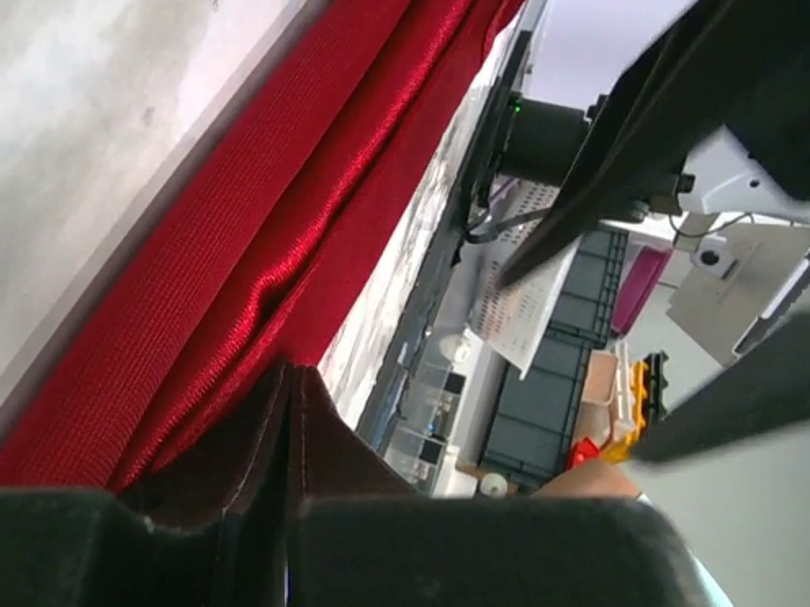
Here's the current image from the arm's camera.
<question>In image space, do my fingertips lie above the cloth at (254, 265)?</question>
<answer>No.</answer>
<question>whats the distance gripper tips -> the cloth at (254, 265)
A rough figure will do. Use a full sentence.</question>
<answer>The cloth at (254, 265) sits 5 cm from the gripper's fingertips.</answer>
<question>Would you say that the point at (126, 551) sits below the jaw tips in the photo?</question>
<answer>Yes.</answer>
